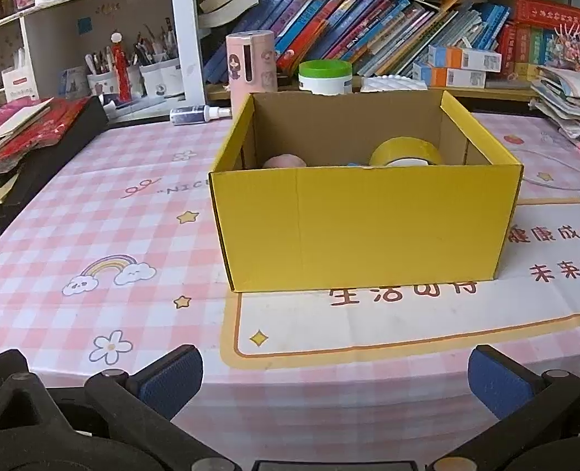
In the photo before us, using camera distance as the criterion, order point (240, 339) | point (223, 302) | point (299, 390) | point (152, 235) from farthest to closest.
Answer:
point (152, 235)
point (223, 302)
point (240, 339)
point (299, 390)

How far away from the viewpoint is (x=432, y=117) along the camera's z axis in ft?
1.524

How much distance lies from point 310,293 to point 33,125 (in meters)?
0.663

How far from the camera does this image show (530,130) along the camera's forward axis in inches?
25.78

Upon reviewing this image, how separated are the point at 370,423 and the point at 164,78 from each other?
862 mm

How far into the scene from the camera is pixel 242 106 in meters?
0.418

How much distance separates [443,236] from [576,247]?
196 mm

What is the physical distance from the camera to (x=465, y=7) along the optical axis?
70.2 centimetres

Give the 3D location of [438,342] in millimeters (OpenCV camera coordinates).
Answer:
(113, 82, 296)

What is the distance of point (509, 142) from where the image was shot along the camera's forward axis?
60.3 cm

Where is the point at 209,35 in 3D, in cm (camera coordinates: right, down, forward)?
(-17.4, -41.1, 77.3)

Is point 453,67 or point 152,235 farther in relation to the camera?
point 453,67

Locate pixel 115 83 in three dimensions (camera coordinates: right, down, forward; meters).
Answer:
(-0.429, -0.367, 0.893)

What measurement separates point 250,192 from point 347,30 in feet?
1.970

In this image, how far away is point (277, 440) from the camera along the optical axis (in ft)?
0.984

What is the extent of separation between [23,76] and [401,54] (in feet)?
2.880

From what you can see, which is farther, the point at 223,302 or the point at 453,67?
the point at 453,67

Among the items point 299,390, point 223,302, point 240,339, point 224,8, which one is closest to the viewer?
point 299,390

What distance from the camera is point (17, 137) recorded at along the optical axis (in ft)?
2.097

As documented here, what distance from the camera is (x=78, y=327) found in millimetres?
334

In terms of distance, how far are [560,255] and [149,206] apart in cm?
47.9

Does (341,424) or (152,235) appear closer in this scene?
(341,424)

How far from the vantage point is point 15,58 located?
0.816m
